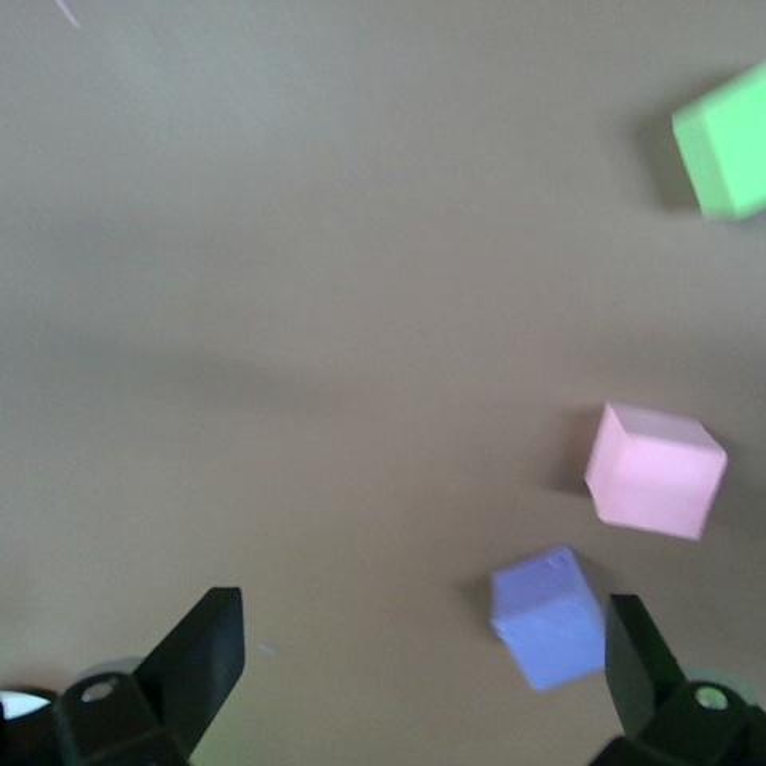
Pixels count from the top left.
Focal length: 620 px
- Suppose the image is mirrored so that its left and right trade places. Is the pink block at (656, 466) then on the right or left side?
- left
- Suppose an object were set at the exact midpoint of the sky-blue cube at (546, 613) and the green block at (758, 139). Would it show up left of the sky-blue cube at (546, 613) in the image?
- no
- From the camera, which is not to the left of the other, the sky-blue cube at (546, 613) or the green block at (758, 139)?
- the green block
